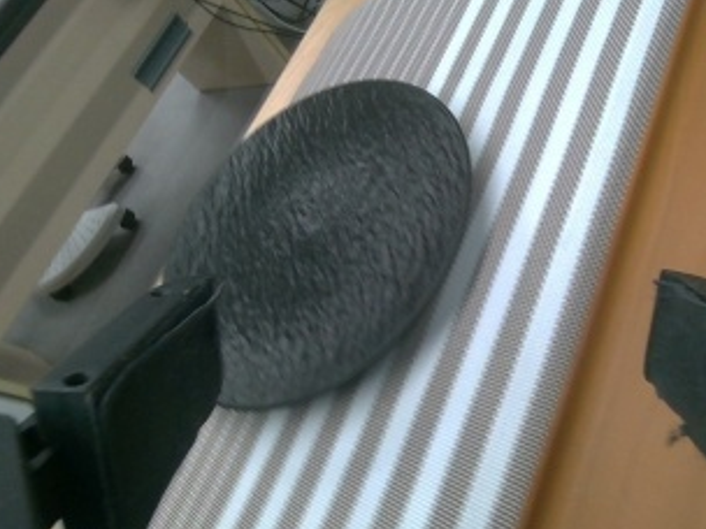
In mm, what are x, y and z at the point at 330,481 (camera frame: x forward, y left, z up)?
(224, 10, -96)

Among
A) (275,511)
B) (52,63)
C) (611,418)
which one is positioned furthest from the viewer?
(52,63)

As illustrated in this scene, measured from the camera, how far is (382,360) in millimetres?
238

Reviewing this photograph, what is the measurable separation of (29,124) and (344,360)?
1.207m

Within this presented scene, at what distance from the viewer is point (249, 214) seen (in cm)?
33.1

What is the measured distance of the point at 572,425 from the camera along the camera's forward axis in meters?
0.175

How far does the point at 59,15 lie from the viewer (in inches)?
45.10

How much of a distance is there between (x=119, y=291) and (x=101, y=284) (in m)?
0.133

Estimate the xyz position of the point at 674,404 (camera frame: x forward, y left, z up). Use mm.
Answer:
(88, -59, -26)

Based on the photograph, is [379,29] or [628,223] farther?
[379,29]

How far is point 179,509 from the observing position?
0.264m

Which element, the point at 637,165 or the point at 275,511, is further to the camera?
the point at 275,511

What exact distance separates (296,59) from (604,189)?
13.33 inches

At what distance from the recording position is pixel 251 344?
0.891ft

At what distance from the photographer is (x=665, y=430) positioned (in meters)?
0.161

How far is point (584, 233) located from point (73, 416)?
203 millimetres

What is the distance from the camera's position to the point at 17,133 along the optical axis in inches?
44.55

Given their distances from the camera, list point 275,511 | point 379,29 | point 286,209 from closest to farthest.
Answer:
point 275,511 → point 286,209 → point 379,29

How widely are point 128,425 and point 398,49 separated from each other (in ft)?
1.109

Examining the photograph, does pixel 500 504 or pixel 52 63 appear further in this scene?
pixel 52 63

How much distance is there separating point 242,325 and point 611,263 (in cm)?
19.0

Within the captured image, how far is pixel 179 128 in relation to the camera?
6.338 feet

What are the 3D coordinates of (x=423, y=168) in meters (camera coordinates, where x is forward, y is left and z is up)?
(0.263, -0.038, 0.051)
